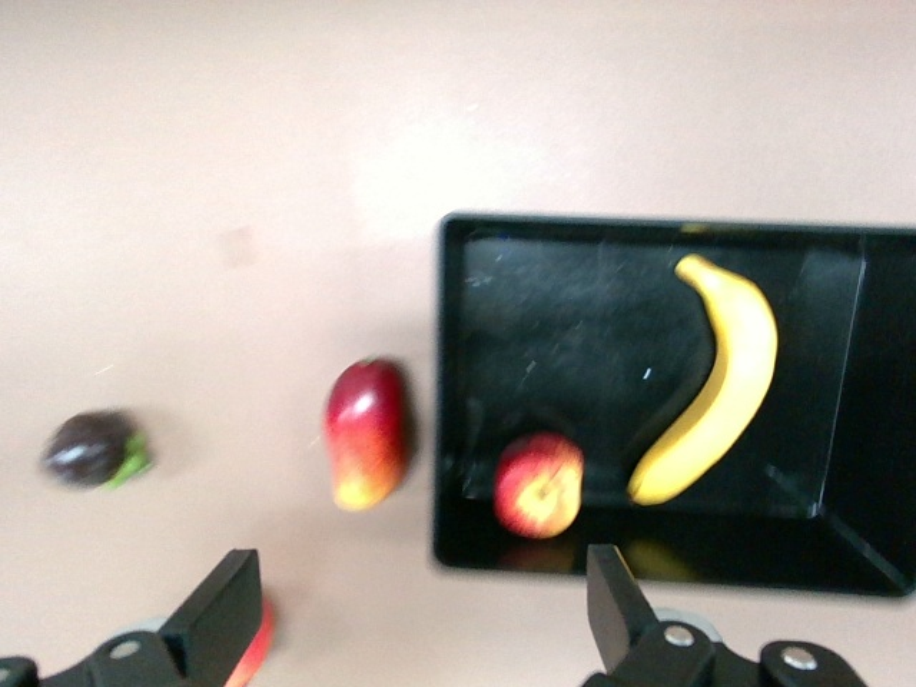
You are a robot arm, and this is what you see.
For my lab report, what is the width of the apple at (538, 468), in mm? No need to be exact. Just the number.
65
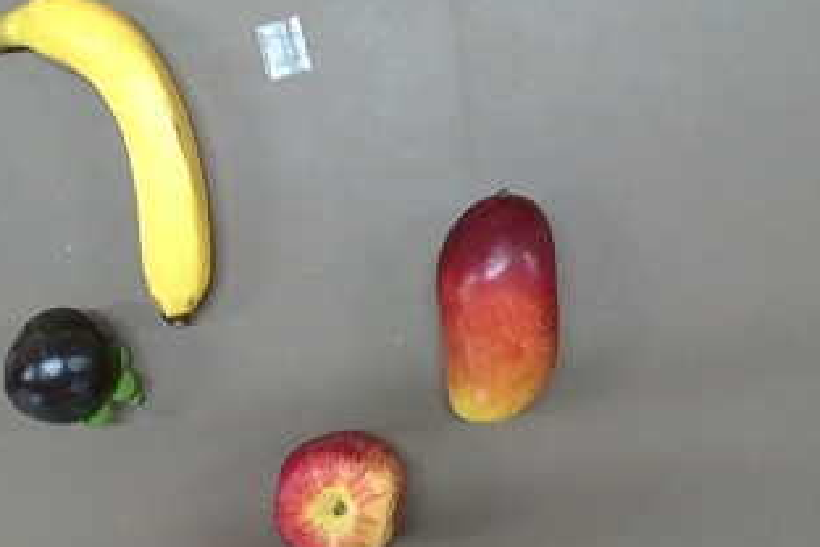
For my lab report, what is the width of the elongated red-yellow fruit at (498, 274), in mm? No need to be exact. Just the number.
58
